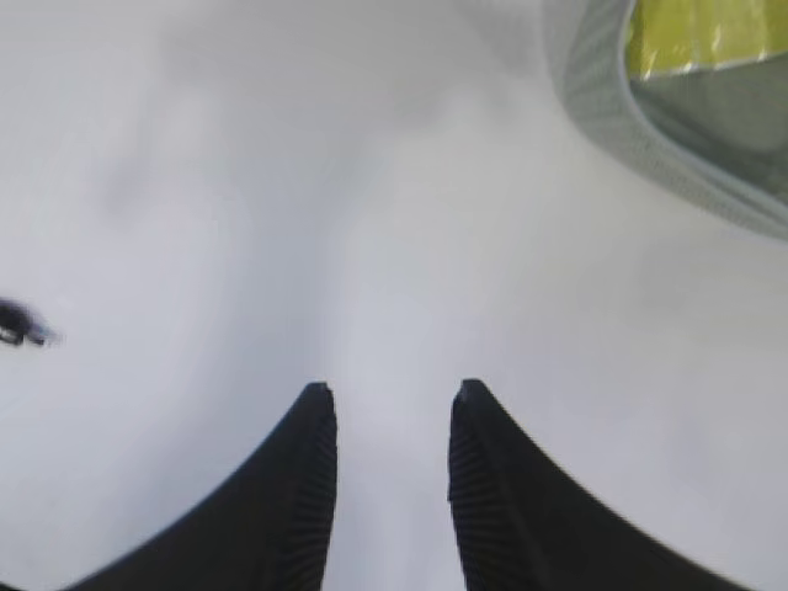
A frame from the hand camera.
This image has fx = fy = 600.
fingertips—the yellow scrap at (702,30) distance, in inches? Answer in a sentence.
From the fingertips, the distance to the yellow scrap at (702,30) comes to 9.9 in.
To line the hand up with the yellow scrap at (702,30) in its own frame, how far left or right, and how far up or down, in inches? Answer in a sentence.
Aligning the claw with the yellow scrap at (702,30) in the gripper frame takes 5.8 in right and 2.3 in up.
